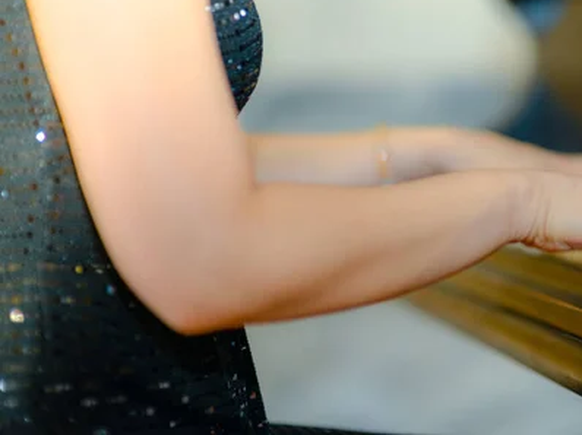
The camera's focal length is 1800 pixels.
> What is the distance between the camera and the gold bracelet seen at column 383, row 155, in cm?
160.7
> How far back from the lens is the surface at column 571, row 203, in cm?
129.1
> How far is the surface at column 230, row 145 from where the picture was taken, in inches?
46.6
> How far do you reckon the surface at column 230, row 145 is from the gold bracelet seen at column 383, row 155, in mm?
433
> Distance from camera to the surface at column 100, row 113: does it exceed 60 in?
Nope
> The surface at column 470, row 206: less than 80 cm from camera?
Nope
